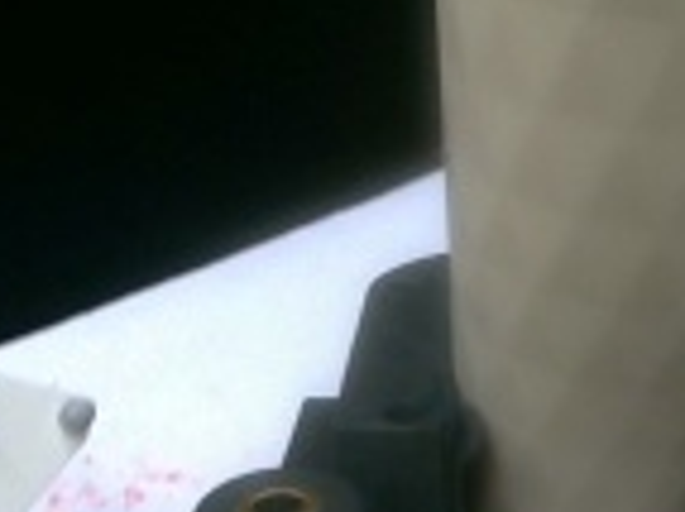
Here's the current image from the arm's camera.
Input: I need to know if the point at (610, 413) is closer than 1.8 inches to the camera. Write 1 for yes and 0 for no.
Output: 0
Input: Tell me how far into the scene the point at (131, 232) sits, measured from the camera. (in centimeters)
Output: 100.5
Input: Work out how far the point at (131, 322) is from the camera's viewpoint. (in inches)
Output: 17.9
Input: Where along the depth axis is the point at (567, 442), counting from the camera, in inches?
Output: 3.0
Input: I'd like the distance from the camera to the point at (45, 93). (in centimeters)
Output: 89.8
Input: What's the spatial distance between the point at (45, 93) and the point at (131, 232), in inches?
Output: 6.3
